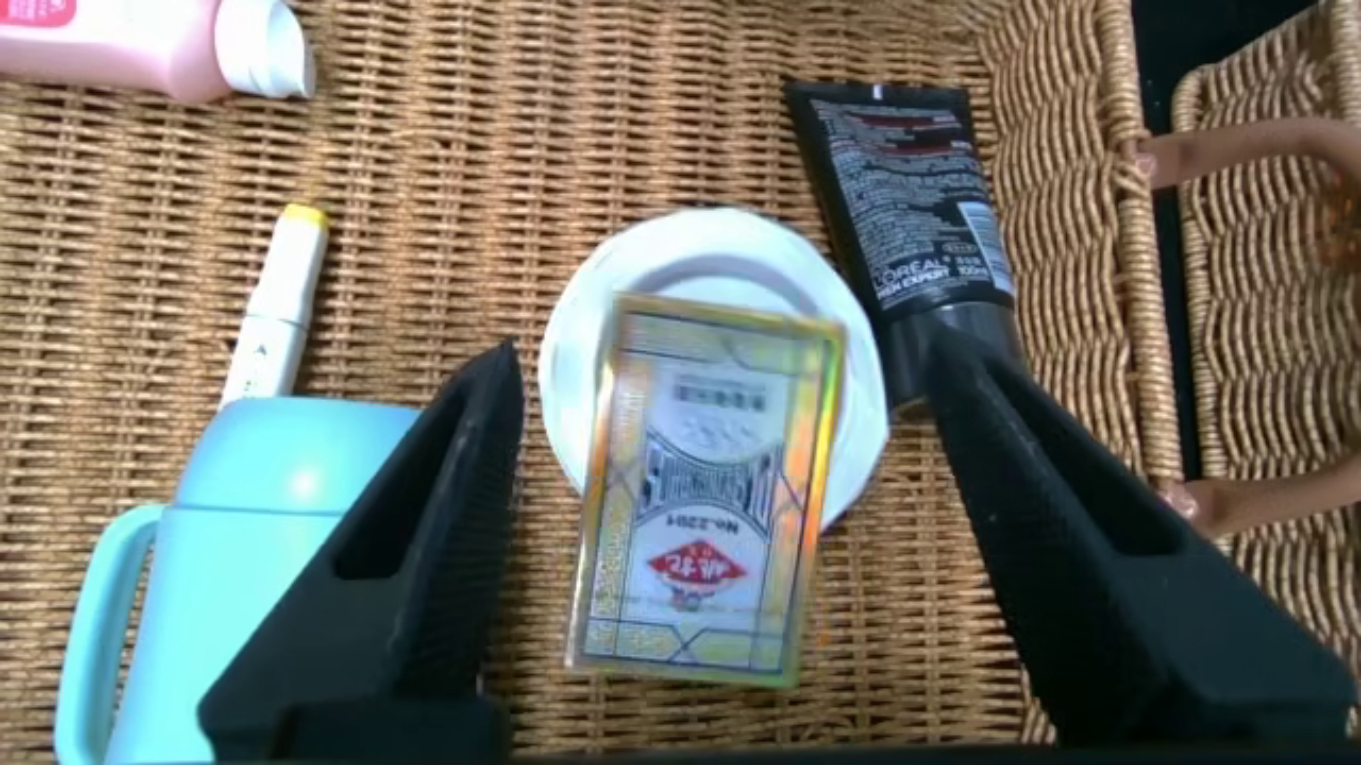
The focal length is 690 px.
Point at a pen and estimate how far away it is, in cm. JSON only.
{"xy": [271, 298], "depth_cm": 19.9}
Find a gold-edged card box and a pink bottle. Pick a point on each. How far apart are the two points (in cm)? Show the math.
Gold-edged card box: at (702, 500), depth ≈ 17.6 cm
Pink bottle: at (128, 39), depth ≈ 19.2 cm
Offset across the image ≈ 20.5 cm
Depth offset = 19.2 − 17.6 = 1.6 cm
Distance = √(offset across the image² + depth offset²) = √(20.5² + 1.6²) = 20.6 cm
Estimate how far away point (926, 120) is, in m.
0.243
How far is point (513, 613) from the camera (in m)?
0.213
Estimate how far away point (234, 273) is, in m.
0.214
